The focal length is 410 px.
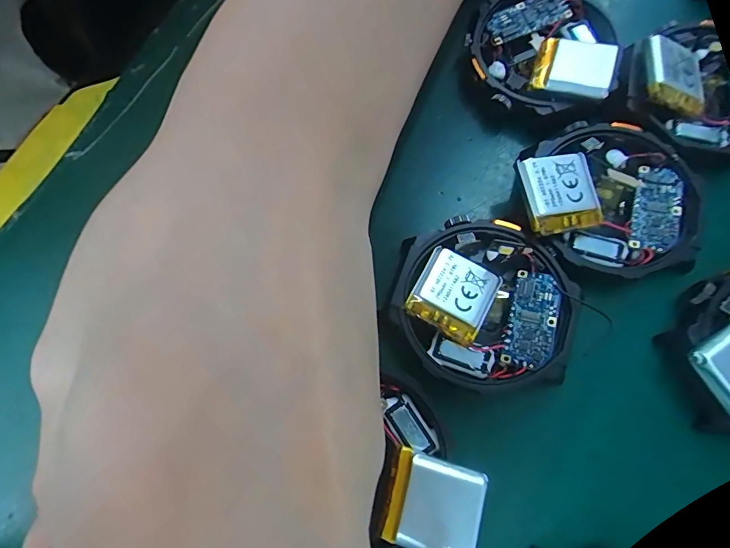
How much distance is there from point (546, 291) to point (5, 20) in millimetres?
265

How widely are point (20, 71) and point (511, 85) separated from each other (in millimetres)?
238

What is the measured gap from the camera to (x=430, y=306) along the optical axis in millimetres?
115

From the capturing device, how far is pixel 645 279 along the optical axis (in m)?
0.117

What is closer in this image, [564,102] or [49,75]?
[564,102]

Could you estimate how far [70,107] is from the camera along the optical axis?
15.3cm

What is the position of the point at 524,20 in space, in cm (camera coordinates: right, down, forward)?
(5.6, -9.0, 14.4)

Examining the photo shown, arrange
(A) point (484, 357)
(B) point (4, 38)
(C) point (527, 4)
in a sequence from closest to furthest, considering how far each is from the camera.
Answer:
(A) point (484, 357)
(C) point (527, 4)
(B) point (4, 38)

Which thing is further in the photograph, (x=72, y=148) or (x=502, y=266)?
(x=72, y=148)

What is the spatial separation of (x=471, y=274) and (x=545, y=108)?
0.062 metres

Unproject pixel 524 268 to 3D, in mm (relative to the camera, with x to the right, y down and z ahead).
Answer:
(47, -2, 120)

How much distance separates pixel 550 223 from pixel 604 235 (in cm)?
1.8

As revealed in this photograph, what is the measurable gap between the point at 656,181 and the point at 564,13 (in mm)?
69

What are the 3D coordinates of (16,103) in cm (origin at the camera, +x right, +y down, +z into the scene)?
(-18.4, -9.0, 21.4)

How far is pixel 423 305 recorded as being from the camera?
0.378ft

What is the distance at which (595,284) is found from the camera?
116 mm

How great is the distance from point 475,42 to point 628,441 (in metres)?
0.136

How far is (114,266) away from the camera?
0.238ft

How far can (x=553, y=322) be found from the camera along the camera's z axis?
0.112 metres

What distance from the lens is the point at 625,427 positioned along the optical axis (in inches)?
4.77

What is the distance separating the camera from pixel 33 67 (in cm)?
20.8

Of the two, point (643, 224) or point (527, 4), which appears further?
point (527, 4)

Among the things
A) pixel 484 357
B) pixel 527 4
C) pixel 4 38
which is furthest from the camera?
pixel 4 38
